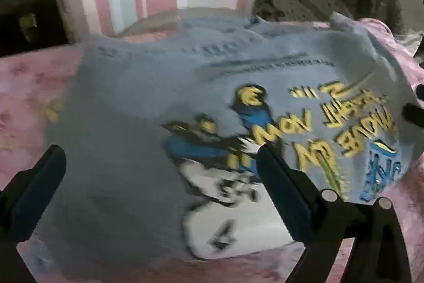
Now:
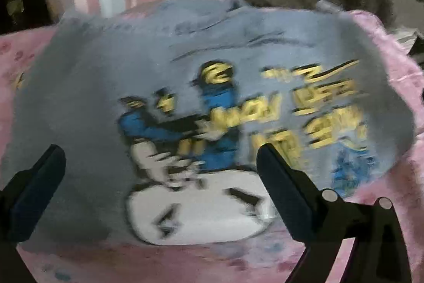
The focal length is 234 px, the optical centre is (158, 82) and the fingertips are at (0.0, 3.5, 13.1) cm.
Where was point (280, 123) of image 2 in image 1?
[315, 134]
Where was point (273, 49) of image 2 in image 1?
[299, 70]
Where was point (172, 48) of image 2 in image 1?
[204, 71]
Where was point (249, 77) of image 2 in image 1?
[281, 97]
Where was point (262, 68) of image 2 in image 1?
[292, 89]
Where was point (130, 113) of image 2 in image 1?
[174, 135]
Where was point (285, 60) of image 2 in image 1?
[311, 79]
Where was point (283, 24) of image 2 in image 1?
[305, 44]
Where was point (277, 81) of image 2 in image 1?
[306, 99]
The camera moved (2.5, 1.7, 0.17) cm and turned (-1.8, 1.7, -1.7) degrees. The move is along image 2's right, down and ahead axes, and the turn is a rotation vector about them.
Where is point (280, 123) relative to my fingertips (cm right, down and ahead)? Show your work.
Match in image 1: (315, 134)
Lens distortion: too large to triangulate
Depth ≈ 16.1 cm
Right of the camera ≈ 9.4 cm
Down from the camera ≈ 3.1 cm
From the fingertips = (right, down, depth) − fingertips = (9.4, 3.1, 16.1) − (0.0, 3.5, 13.1) = (9.4, -0.4, 3.0) cm
Would the fingertips close on that exact spot? no
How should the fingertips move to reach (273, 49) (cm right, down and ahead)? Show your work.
Match in image 1: (299, 70)
Lens distortion: too large to triangulate
Depth ≈ 20.5 cm
Right of the camera ≈ 11.1 cm
Down from the camera ≈ -3.1 cm
From the fingertips = (right, down, depth) − fingertips = (11.1, -3.1, 20.5) − (0.0, 3.5, 13.1) = (11.1, -6.6, 7.4) cm
Would the fingertips close on that exact spot? no
